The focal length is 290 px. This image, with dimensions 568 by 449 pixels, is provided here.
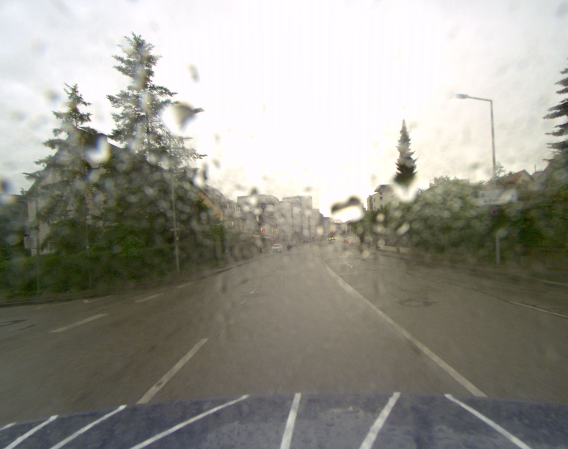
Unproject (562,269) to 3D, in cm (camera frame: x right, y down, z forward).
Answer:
(1090, 174, 1075)

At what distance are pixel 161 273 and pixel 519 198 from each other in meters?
18.1

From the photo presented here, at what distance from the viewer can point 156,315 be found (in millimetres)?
7503

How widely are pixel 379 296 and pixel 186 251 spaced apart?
1282 cm

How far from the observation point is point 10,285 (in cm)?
1618

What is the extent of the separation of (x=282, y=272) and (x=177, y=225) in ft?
20.9

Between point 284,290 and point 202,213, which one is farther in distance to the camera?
point 202,213

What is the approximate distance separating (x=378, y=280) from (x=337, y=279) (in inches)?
72.0

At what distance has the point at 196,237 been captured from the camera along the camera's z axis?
61.5 feet

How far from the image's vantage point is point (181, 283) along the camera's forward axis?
13933 mm

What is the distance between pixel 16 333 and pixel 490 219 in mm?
19660

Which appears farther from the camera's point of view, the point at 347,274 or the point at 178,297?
the point at 347,274

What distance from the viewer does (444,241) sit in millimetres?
19952

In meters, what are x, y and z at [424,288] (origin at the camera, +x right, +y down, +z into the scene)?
(4.82, 2.20, 9.61)

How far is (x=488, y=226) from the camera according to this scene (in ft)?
49.9

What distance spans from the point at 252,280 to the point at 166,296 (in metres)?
4.48

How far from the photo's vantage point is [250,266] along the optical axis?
885 inches

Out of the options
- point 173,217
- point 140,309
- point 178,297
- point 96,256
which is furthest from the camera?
point 173,217

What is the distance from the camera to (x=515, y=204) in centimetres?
1563

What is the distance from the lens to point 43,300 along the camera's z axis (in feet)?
45.4

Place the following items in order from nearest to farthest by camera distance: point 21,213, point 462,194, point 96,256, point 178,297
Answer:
point 178,297
point 96,256
point 462,194
point 21,213

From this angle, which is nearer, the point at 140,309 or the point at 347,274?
the point at 140,309

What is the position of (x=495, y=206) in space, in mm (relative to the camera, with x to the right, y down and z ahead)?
(10394, -874, 13923)
